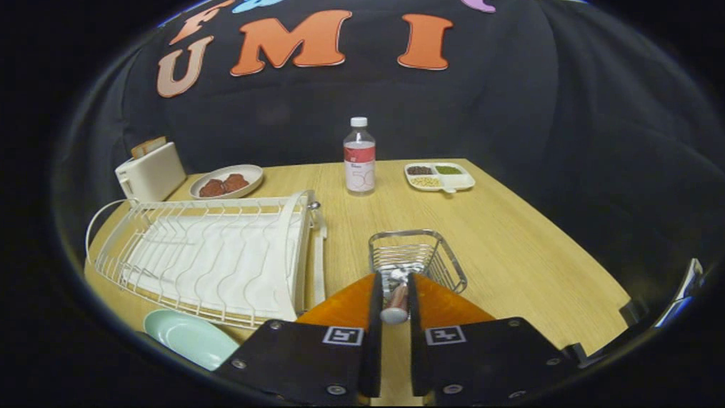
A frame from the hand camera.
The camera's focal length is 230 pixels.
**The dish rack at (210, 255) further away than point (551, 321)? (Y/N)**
Y

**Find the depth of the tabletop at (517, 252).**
Roughly 12.2 inches

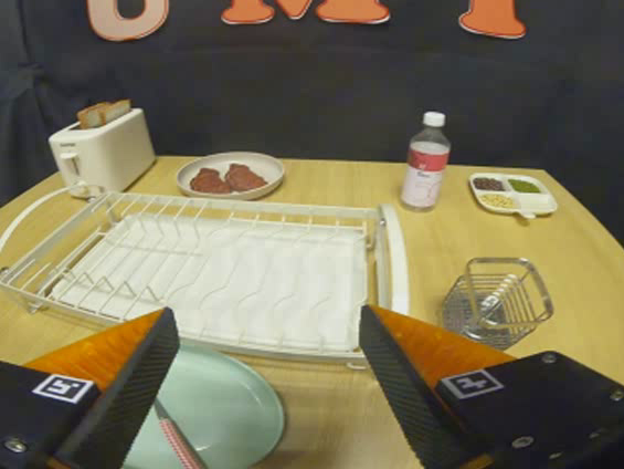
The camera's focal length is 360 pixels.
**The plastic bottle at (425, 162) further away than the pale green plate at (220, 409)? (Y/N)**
Y

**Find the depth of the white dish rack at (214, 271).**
Roughly 17.1 inches

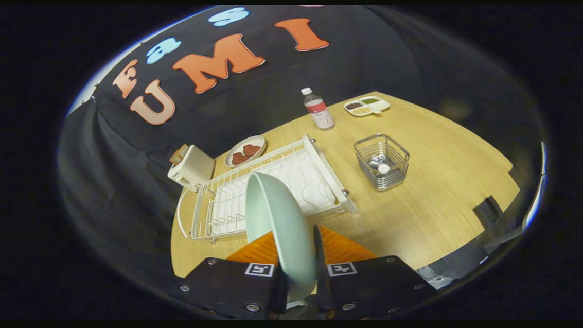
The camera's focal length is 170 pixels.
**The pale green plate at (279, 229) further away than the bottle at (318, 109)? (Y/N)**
N

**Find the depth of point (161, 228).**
Roughly 31.9 inches

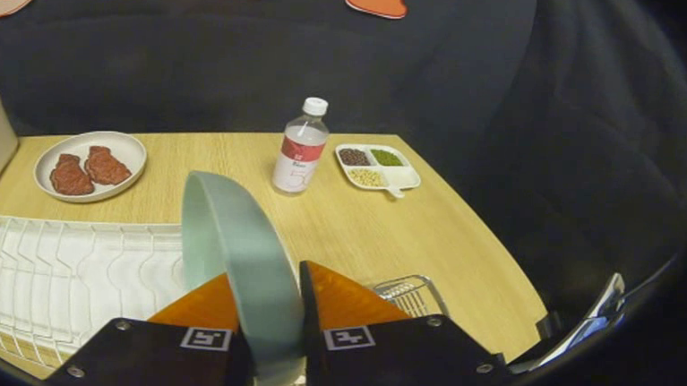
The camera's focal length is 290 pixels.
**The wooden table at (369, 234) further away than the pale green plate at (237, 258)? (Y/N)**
Y

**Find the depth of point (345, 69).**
Roughly 22.9 inches

